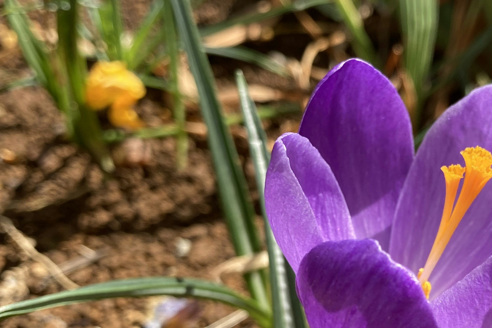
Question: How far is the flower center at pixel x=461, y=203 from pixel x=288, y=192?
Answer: 1.3 inches

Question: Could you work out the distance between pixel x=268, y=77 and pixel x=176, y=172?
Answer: 2.0 inches

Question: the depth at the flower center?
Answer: 6.4 inches

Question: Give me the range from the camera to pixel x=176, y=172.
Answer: 10.7 inches

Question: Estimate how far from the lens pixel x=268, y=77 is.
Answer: 12.0 inches

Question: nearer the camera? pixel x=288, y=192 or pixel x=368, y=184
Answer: pixel x=288, y=192

